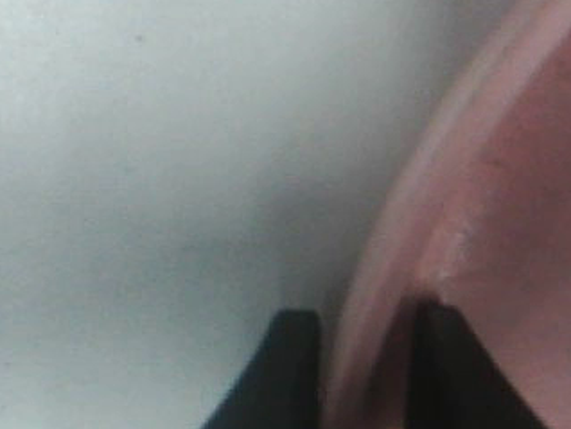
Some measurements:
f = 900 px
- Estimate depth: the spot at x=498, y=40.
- The camera is 105 millimetres from the spot at x=498, y=40.
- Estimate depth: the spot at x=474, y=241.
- The camera is 108 millimetres from the spot at x=474, y=241.
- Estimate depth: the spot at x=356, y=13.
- The camera is 104 millimetres from the spot at x=356, y=13.
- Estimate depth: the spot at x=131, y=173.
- The camera is 110 millimetres from the spot at x=131, y=173.
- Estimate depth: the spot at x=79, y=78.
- The camera is 106 millimetres from the spot at x=79, y=78.
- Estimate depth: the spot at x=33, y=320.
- The camera is 117 millimetres from the spot at x=33, y=320.
